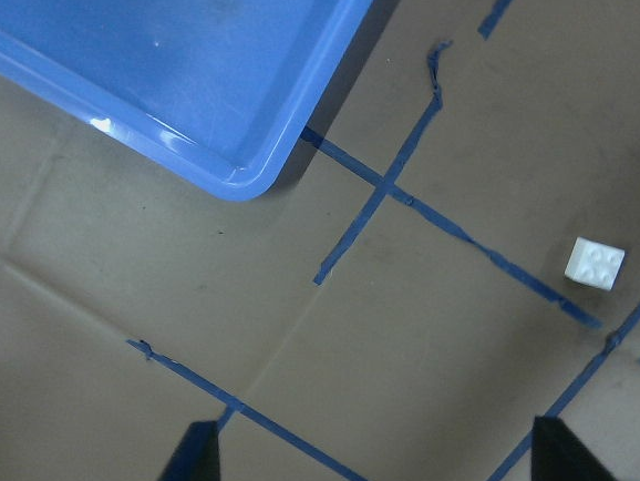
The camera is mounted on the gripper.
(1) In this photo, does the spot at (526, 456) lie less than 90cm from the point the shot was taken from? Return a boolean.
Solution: true
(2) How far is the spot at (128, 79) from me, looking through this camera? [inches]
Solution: roughly 16.5in
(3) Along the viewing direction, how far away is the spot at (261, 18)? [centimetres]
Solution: roughly 40.1cm
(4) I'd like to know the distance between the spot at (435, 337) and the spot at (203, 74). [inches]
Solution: roughly 11.4in
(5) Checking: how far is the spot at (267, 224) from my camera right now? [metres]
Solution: roughly 0.434m
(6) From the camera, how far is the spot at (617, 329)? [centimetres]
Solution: roughly 42.8cm
